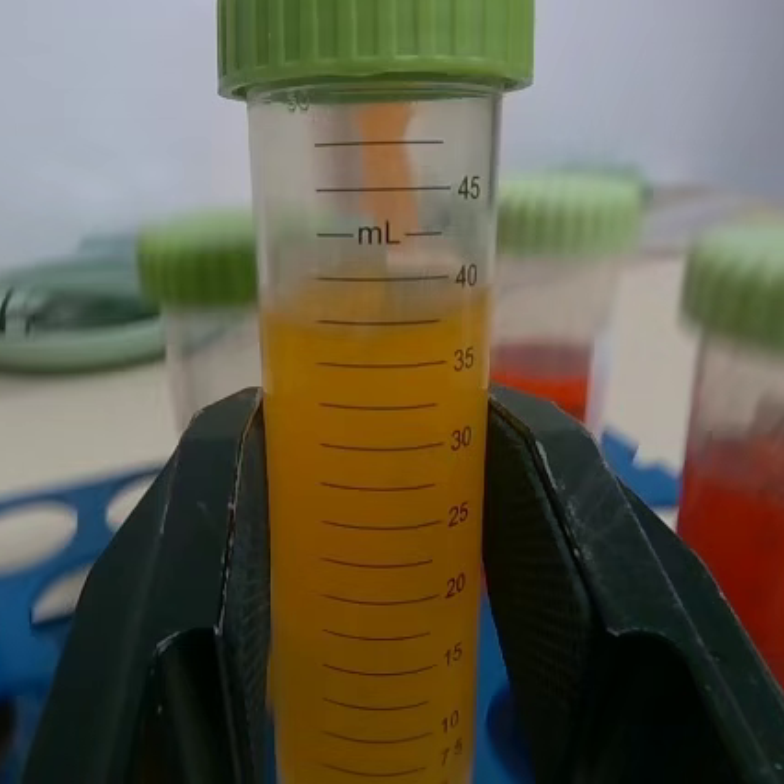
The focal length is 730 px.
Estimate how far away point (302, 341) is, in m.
0.083
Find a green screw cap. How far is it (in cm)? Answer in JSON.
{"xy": [380, 6], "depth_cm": 6.9}
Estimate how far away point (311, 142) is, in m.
0.079
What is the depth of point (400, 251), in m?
0.078
